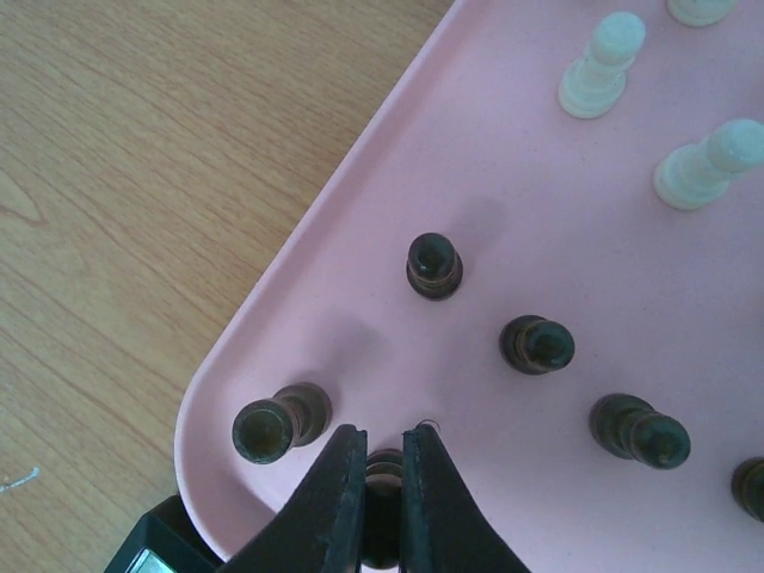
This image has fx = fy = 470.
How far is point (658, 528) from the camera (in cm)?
11.5
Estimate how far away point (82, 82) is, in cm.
15.5
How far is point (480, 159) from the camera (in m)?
0.132
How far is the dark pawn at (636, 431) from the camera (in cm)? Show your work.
Actual size ~ 2.5 cm
Opposite edges: (594, 405), (683, 461)
Size in pixels = sqrt((683 - 594)**2 + (461 - 405)**2) = 105 px
Depth = focal length * actual size / size in pixels = 470 * 2.5 / 105 = 11.2 cm
